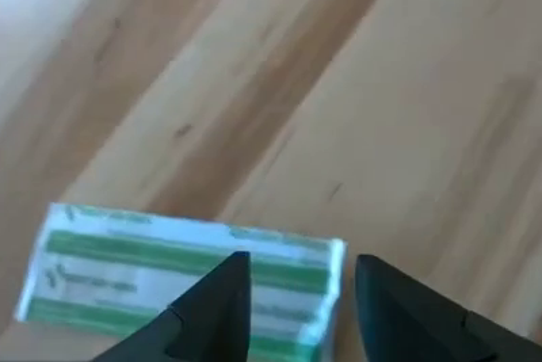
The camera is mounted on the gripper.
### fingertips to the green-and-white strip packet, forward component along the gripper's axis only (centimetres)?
1.8 centimetres

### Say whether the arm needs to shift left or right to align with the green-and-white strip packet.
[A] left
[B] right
A

